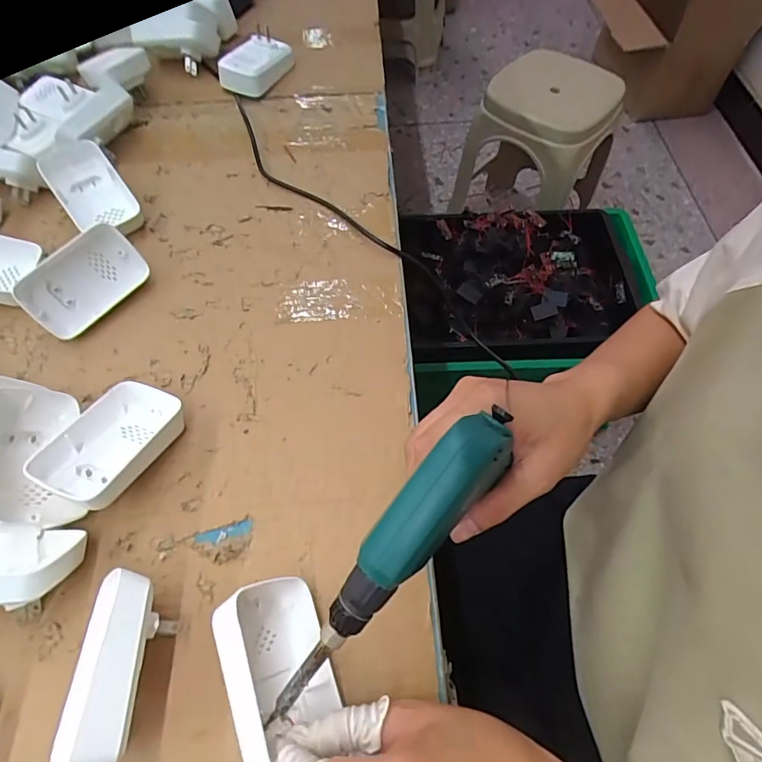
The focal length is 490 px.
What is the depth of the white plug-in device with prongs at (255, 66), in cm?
57.6
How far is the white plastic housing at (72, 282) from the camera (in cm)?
42.1
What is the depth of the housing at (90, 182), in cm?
47.3
